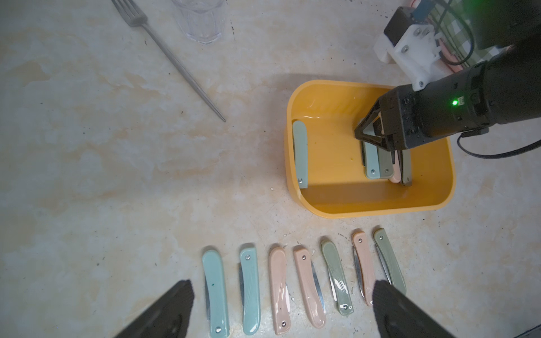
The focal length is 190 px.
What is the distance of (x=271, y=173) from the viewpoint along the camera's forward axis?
276 millimetres

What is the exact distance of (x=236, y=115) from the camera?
0.277 metres

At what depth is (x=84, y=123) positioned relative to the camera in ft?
0.767

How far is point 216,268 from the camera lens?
23.5 cm

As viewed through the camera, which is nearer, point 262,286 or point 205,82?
point 262,286

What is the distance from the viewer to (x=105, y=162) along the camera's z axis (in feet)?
0.764

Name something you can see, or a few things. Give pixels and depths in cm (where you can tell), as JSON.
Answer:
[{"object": "knives", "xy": [308, 286], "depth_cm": 25.3}, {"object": "green lamp", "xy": [455, 102], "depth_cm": 16.6}, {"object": "storage box", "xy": [365, 206]}]

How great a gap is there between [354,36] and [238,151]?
0.977 feet

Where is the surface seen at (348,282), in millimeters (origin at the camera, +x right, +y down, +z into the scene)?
(108, 146, 272)

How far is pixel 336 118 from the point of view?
1.002 ft

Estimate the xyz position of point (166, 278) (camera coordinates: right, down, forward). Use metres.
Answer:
(-0.129, 0.118, 0.227)

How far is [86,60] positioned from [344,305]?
1.507 feet

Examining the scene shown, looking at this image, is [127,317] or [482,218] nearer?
[127,317]

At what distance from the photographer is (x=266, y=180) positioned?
272 mm

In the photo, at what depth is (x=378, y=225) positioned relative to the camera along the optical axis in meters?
0.299

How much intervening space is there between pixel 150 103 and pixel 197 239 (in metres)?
0.182

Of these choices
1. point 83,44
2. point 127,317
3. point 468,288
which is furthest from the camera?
point 468,288

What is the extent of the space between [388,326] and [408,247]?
28.6 cm
